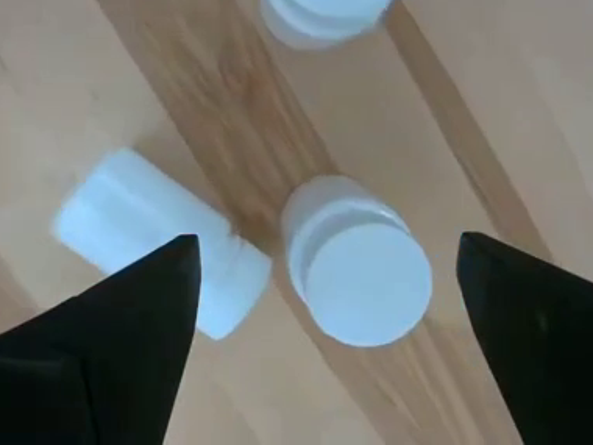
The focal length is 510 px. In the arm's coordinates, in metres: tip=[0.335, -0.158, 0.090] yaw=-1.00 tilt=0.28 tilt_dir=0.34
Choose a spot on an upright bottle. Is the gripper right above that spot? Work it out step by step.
Upright bottle: pixel (361, 267)
Going straight down, the gripper lands at: (316, 226)
Error right in the picture ≈ 0.010 m
Error up in the picture ≈ -0.010 m
Picture right, in the arm's axes = (cos(yaw), sin(yaw)) = (cos(-1.00), sin(-1.00)) = (0.540, -0.841)
Picture up, in the arm's axes = (-sin(yaw), cos(yaw)) = (0.841, 0.540)
Move = error right × picture right + error up × picture up = 0.010 × (0.540, -0.841) + (-0.010) × (0.841, 0.540) = (-0.003, -0.014) m
New position = tip + move = (0.335, -0.158) + (-0.003, -0.014) = (0.332, -0.172) m
Distance to move = √((-0.003)² + (-0.014)²) = 0.014 m
Lined up (within 0.02 m)? 0.014 < 0.02, so yes
